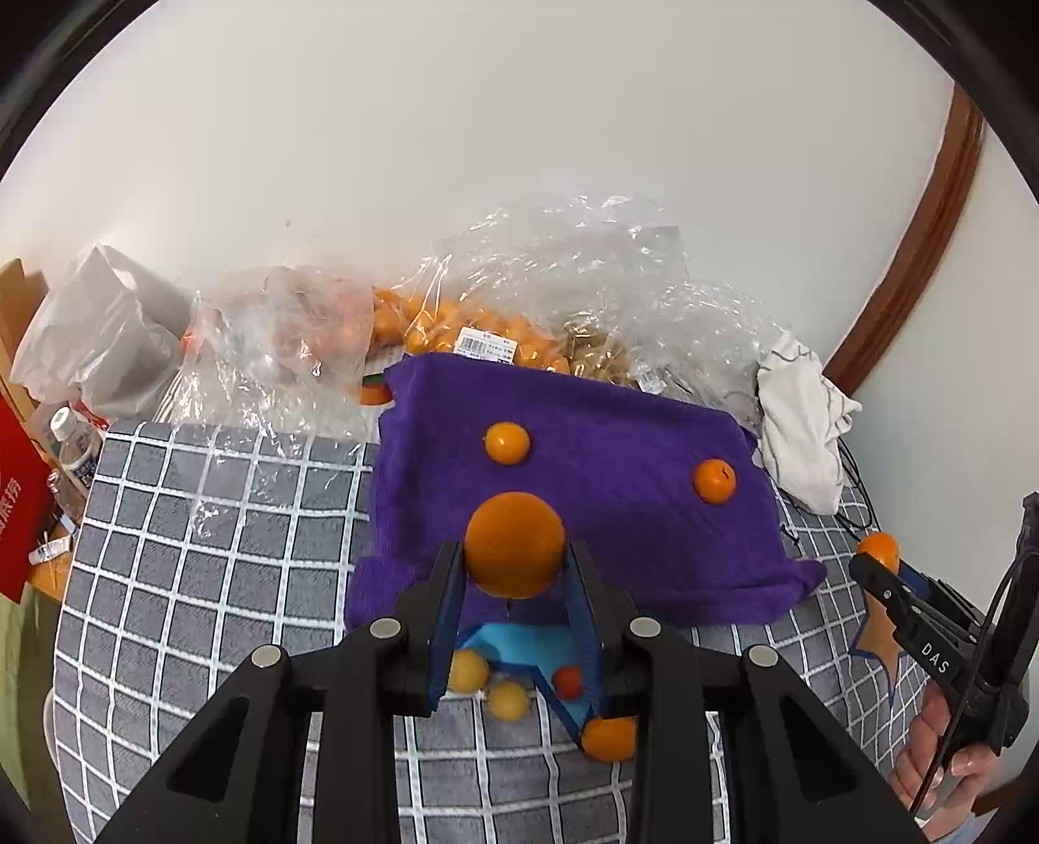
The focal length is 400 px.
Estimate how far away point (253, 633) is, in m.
0.192
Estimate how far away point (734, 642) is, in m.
0.264
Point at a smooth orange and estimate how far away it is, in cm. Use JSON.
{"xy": [513, 543], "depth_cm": 11.3}
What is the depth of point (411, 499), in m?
0.256
